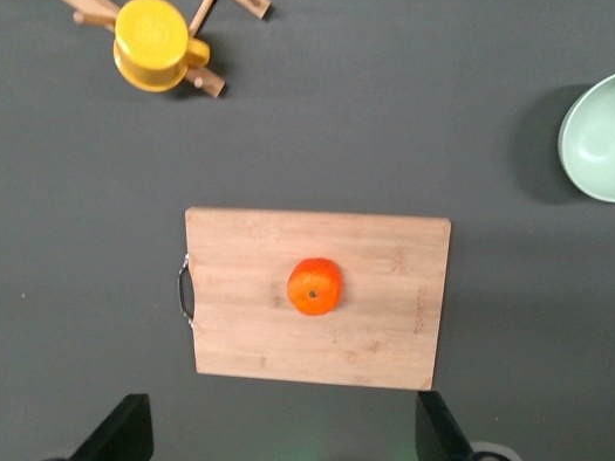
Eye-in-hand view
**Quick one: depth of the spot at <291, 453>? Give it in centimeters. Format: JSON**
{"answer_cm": 67.0}

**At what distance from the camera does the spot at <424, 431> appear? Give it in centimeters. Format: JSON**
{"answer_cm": 13.6}

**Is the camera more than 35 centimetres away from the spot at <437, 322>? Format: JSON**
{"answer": true}

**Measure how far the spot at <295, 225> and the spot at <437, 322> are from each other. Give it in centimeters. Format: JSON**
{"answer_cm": 22.1}

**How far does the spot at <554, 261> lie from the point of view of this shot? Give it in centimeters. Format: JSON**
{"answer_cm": 55.5}

